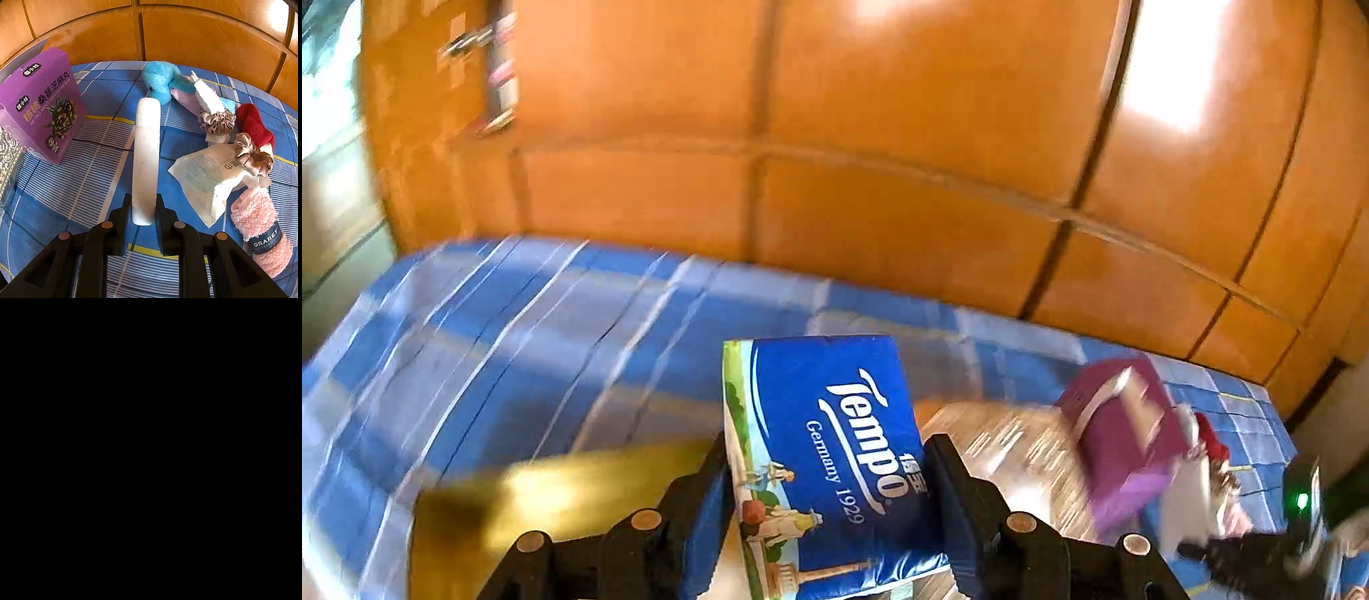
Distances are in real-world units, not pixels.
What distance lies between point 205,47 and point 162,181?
1.109 feet

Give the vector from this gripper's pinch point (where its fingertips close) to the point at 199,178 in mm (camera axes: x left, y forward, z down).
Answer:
(-53, 0, -19)

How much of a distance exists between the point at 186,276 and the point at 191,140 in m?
0.165

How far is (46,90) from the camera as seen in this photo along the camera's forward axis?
11.4 centimetres

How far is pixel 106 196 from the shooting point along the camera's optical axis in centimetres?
14.9

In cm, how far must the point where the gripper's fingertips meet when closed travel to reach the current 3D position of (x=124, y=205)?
3.4

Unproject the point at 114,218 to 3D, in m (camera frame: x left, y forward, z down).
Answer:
(0.023, 0.083, 0.046)

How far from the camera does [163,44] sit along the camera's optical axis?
0.292 metres

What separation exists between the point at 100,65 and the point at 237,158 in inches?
14.87

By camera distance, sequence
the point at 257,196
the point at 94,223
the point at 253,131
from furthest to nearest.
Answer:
1. the point at 253,131
2. the point at 94,223
3. the point at 257,196

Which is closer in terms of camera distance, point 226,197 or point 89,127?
point 226,197

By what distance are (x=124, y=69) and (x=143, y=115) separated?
259mm

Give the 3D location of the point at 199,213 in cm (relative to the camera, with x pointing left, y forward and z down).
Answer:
(-4.6, 11.2, 5.7)

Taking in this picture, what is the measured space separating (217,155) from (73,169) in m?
0.172

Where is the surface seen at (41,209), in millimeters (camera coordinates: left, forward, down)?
(141, 134, 77)

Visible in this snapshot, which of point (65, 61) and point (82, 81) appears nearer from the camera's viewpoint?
point (65, 61)

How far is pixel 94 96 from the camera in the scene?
24.2cm

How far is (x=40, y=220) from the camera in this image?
0.125m

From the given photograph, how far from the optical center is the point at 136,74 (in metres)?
0.277

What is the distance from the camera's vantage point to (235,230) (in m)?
0.121

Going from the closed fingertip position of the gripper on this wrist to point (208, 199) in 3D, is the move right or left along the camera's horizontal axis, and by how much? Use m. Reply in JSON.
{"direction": "right", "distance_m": 0.058}

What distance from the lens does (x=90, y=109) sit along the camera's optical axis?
22.2 centimetres

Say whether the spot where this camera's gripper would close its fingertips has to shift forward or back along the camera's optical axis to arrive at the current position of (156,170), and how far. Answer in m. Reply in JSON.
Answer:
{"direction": "back", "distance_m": 0.026}

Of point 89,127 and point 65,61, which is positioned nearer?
point 65,61

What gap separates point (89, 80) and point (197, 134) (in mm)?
263

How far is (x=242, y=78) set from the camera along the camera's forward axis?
297 millimetres

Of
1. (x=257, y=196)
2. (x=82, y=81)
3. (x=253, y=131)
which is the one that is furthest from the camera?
(x=82, y=81)
